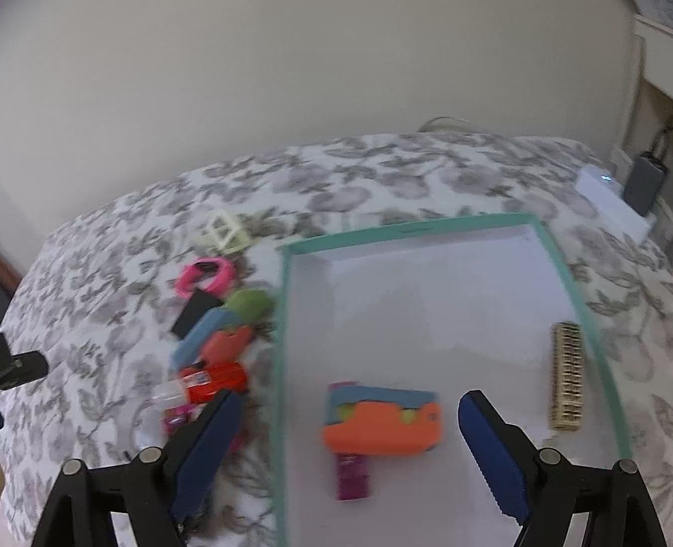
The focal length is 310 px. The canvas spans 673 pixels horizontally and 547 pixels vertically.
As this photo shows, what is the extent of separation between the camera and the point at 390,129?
445 millimetres

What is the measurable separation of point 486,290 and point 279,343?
16.8cm

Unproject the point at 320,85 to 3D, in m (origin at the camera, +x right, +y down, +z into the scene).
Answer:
(-0.026, -0.283, 0.400)

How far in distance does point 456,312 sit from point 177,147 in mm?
535

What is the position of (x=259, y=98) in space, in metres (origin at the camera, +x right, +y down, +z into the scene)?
(-0.120, -0.277, 0.420)

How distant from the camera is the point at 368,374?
0.21 m

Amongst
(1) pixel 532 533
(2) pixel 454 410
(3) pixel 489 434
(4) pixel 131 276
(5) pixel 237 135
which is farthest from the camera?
(5) pixel 237 135

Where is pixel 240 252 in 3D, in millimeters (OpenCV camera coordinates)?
(-103, -23, 321)

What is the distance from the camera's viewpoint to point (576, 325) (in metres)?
0.18

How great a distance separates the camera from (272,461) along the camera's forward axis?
0.592 feet

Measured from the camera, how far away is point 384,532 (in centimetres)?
13.8

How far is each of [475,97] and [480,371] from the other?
0.40 metres

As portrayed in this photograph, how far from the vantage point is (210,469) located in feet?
0.24

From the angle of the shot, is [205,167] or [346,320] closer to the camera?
[346,320]

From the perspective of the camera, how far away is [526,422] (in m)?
0.16

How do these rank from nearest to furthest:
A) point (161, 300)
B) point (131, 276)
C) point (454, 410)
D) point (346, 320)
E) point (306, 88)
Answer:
point (454, 410), point (346, 320), point (161, 300), point (131, 276), point (306, 88)

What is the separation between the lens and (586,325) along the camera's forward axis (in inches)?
6.76

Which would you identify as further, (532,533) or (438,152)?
(438,152)

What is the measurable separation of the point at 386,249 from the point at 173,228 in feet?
0.98

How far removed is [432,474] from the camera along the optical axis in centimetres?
15.6

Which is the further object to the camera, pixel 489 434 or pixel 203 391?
pixel 203 391

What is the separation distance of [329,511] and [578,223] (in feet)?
1.18

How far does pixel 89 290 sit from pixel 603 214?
2.317 ft
